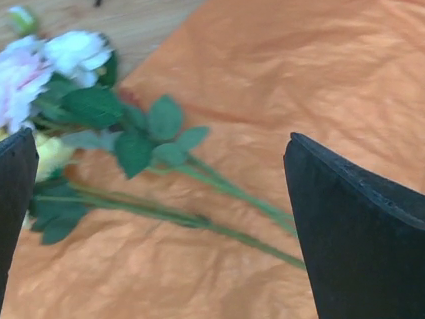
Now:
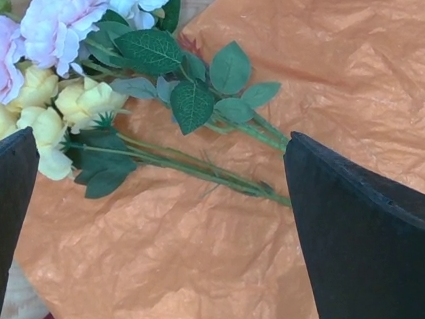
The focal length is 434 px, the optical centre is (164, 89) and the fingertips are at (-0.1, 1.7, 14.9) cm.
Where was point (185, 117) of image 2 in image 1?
[129, 162]
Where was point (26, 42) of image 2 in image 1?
out of view
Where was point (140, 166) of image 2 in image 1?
[90, 210]
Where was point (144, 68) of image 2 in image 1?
[89, 122]
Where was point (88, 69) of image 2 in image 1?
[38, 125]
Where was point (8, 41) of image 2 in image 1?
out of view
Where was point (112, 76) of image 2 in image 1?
[60, 131]
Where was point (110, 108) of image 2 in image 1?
[60, 160]
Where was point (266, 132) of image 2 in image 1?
[200, 169]
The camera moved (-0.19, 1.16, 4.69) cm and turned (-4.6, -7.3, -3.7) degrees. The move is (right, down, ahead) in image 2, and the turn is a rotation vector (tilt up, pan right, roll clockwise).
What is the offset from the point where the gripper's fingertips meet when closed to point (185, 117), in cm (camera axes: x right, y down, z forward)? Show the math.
In image 1: (129, 162)
Lens distortion: small
Without the rotation = (129, 162) rotated by (4.6, 7.3, 3.7) degrees = (181, 126)
Shift in y = 126 - 117 = 9 px, too small to triangulate
Depth by eye ≈ 29.2 cm
Right of the camera = (x - centre x) * depth / focal length = (185 - 164) * 29.2 / 434 = 1.4 cm
Down from the camera = (y - centre y) * depth / focal length = (117 - 89) * 29.2 / 434 = 1.9 cm
Offset = (right, down, depth) - fingertips = (1.4, 1.9, 29.2) - (-0.1, 1.7, 14.9) = (1.5, 0.2, 14.3) cm
Is that point where the fingertips would close? no
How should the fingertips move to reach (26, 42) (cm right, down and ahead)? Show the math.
In image 1: out of view, so can't triangulate
Depth by eye ≈ 31.6 cm
Right of the camera = (x - centre x) * depth / focal length = (26 - 164) * 31.6 / 434 = -10.0 cm
Down from the camera = (y - centre y) * depth / focal length = (42 - 89) * 31.6 / 434 = -3.4 cm
Offset = (right, down, depth) - fingertips = (-10.0, -3.4, 31.6) - (-0.1, 1.7, 14.9) = (-9.9, -5.1, 16.7) cm
Is that point where the fingertips would close? no
